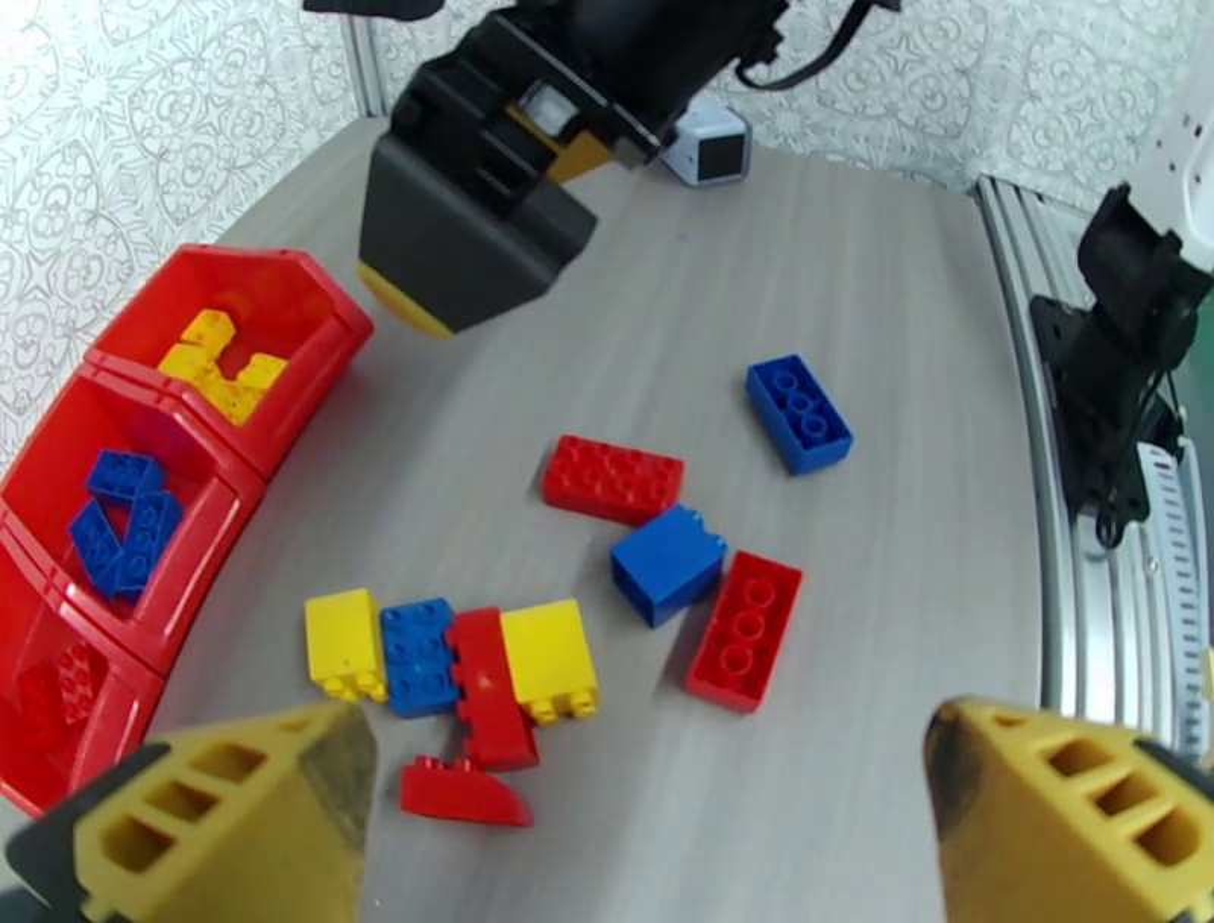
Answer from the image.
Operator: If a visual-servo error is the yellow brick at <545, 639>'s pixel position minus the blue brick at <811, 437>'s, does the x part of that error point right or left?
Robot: left
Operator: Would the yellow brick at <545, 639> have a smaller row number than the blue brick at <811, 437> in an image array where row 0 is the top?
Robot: no
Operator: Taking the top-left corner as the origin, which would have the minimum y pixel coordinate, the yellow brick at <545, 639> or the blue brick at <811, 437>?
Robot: the blue brick
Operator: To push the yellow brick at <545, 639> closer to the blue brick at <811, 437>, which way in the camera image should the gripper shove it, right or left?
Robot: right
